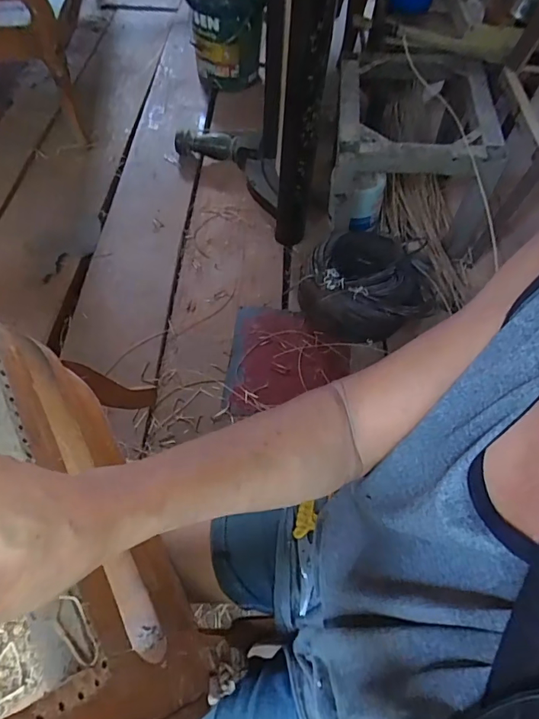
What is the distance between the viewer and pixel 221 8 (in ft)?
4.885

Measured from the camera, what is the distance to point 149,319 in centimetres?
124.0

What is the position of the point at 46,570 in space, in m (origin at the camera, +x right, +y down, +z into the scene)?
(-0.096, 0.090, 0.194)

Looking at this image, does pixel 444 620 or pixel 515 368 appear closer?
pixel 515 368

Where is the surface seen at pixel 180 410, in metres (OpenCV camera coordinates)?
(-0.211, 0.122, 1.079)

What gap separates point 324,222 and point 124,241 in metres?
0.590

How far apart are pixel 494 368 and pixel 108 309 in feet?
3.624

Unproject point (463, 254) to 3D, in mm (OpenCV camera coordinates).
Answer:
(560, -302, 1303)

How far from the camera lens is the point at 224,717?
1.464ft

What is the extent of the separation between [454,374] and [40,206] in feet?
4.363

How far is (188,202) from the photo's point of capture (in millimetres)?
1451

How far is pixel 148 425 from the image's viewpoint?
1.057 m

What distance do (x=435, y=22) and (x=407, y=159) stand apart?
56.7 centimetres

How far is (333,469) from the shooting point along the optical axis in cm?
36.3

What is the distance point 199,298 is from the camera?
1.236 m

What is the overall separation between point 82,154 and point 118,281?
572 mm

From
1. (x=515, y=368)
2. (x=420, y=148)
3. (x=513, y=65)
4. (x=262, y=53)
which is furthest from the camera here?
(x=262, y=53)

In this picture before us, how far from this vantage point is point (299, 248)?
1.309 m

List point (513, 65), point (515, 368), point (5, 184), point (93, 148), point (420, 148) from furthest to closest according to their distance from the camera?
1. point (93, 148)
2. point (5, 184)
3. point (513, 65)
4. point (420, 148)
5. point (515, 368)

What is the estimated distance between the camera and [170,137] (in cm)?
156.9

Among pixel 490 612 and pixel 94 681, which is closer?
pixel 490 612

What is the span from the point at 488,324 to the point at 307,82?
89.6 centimetres

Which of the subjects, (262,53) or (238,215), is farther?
(262,53)
